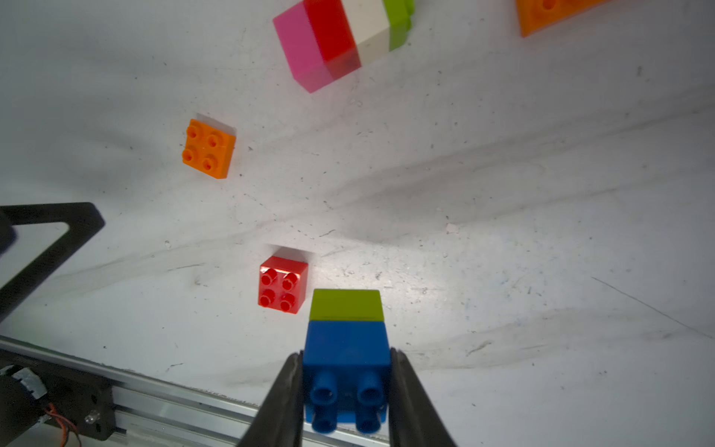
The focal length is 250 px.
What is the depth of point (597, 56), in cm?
14.4
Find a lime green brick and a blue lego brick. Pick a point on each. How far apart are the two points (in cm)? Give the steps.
Lime green brick: at (336, 304), depth ≈ 10.8 cm
Blue lego brick: at (346, 354), depth ≈ 8.7 cm
Offset across the image ≈ 1.1 cm
Depth offset = 10.8 − 8.7 = 2.1 cm
Total distance = √(offset across the image² + depth offset²) = √(1.1² + 2.1²) = 2.4 cm
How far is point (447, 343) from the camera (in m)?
0.191
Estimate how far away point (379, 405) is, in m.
0.083
